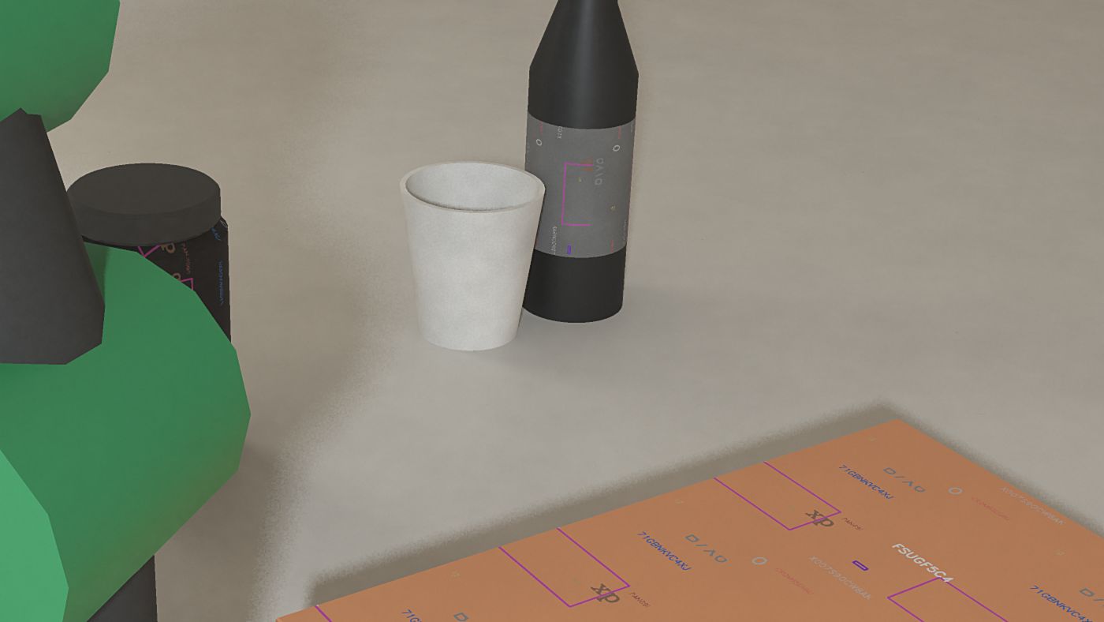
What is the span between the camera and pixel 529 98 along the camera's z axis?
1.012 meters

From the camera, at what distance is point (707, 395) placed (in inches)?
38.17

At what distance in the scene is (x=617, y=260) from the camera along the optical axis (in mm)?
1041

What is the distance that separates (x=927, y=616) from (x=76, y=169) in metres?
0.732

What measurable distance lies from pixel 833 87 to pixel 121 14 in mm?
596

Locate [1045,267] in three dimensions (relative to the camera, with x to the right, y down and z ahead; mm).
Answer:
(307, -27, 1152)

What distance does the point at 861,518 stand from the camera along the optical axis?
0.750 m

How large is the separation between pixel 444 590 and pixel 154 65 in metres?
0.847

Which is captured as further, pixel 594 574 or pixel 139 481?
pixel 594 574

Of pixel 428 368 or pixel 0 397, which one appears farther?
pixel 428 368

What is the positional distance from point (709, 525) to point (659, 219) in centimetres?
47.7

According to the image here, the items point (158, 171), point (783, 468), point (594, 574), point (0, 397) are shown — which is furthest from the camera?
point (158, 171)

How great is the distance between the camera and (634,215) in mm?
1198

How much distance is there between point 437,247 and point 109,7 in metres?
0.509

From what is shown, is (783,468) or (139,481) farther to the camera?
(783,468)

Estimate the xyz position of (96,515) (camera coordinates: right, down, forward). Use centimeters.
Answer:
(-10.9, 4.9, 44.1)

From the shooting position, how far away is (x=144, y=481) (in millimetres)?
461

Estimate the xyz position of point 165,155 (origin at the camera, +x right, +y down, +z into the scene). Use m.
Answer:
(-0.262, -0.106, 1.256)

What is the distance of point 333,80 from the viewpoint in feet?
4.664

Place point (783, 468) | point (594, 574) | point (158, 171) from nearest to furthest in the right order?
point (594, 574)
point (783, 468)
point (158, 171)

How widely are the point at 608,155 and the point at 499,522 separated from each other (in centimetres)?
24.9

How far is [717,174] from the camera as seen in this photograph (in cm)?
127.5

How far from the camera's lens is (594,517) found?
29.16 inches
